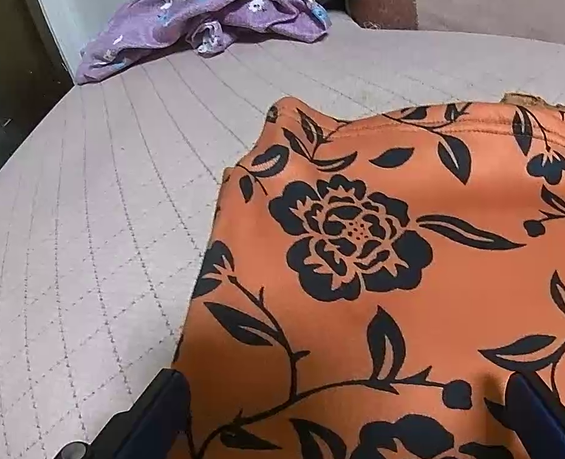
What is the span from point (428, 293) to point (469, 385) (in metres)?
0.042

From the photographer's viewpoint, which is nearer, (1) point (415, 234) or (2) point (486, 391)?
(2) point (486, 391)

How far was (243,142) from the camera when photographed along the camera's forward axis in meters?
0.291

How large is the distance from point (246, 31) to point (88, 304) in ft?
1.287

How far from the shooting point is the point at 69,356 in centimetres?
18.5

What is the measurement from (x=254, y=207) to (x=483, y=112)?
14.2cm

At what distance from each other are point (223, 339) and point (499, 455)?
108mm

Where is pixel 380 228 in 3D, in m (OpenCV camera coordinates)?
(0.046, -0.001, 0.172)

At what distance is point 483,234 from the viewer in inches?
6.02

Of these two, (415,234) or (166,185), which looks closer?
(415,234)

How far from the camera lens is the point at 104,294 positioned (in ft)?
0.697

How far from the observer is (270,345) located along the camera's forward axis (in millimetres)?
136

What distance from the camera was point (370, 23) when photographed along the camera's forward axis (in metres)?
0.484

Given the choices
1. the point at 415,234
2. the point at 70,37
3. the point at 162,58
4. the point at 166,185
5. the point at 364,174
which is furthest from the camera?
the point at 70,37

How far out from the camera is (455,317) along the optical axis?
5.14 inches

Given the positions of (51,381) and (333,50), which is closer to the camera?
(51,381)

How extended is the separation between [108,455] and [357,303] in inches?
4.31

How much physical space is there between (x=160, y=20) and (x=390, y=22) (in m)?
0.337

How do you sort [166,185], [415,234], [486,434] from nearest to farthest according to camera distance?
[486,434] → [415,234] → [166,185]

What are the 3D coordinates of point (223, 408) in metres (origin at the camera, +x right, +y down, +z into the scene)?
(-0.023, 0.062, 0.119)

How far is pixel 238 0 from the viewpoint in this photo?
0.416 m

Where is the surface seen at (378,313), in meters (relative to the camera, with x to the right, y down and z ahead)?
(0.038, 0.033, 0.141)

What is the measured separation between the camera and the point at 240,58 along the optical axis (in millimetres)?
431
